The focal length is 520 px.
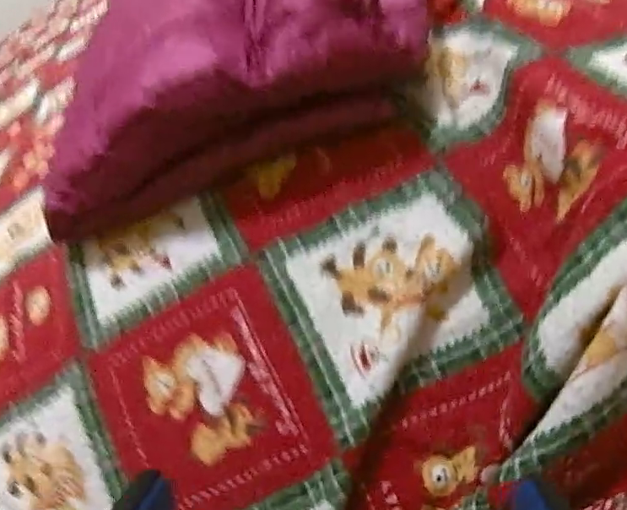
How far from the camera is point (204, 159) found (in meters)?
0.240

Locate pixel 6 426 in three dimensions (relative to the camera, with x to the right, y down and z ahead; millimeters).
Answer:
(-158, 80, 220)

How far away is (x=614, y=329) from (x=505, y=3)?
20.0 centimetres

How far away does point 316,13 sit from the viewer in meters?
0.201

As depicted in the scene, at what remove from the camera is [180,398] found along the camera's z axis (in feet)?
0.642

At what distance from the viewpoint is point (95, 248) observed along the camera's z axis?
26.3 cm

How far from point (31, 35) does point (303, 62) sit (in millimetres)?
1181

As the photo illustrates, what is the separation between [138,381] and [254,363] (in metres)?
0.054

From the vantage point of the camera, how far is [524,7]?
0.231 meters

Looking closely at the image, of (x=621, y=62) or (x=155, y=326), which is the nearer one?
(x=621, y=62)

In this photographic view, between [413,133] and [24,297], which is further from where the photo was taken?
[24,297]

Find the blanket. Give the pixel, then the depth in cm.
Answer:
(379,289), 19.0 cm

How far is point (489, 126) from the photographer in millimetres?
205

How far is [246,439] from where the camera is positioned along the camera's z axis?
0.179 meters

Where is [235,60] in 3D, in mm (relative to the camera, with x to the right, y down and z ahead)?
(-33, -83, 207)

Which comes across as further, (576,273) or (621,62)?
(621,62)

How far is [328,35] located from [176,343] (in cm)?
14.1

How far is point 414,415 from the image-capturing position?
6.64 inches
